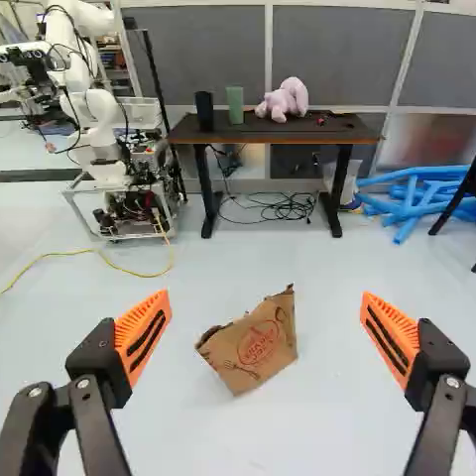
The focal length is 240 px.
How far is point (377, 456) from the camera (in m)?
0.741
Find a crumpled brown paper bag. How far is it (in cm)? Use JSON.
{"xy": [258, 345], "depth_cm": 84.8}
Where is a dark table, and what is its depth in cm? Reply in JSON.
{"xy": [311, 126], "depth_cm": 131.7}
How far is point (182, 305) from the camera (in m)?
1.170
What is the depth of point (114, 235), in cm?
144.8
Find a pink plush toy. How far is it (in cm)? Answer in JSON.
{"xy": [285, 99], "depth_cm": 134.1}
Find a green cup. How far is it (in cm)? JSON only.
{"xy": [235, 103], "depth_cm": 125.7}
